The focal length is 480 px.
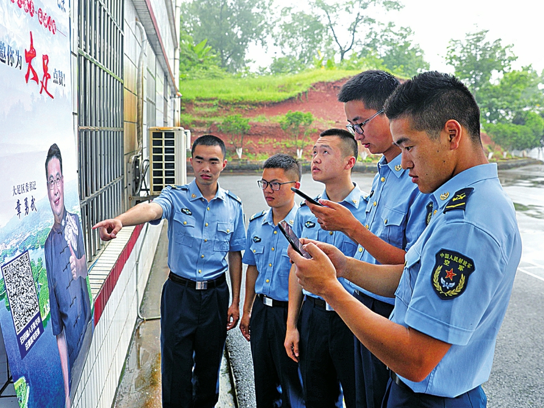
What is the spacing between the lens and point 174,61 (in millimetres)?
11699

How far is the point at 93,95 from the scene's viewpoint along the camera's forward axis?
8.00 feet

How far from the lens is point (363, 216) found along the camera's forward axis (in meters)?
2.52

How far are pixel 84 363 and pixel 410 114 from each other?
5.21ft

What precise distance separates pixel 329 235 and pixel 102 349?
1.34 m

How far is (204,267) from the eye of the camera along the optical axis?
282cm

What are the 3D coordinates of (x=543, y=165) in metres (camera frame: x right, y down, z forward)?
(17.09, -2.44, 30.24)

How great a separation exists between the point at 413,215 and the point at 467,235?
0.74 m

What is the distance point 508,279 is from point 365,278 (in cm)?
59

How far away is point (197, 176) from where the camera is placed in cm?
291

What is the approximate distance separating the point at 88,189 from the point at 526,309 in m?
5.18

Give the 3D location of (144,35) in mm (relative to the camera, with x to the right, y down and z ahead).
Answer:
(-1307, -1735, 4888)

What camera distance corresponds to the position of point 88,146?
234cm

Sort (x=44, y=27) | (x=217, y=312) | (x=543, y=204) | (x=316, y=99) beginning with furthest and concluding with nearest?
(x=316, y=99)
(x=543, y=204)
(x=217, y=312)
(x=44, y=27)

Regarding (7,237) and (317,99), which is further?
(317,99)

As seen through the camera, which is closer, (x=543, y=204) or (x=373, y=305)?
(x=373, y=305)

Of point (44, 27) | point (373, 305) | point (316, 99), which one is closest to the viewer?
point (44, 27)

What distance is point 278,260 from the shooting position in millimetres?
2741

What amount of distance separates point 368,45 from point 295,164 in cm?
3782

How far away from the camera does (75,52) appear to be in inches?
78.2

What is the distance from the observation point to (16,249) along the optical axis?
1076mm

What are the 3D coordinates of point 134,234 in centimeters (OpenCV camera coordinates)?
(-109, 24, 375)

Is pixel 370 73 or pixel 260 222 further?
pixel 260 222
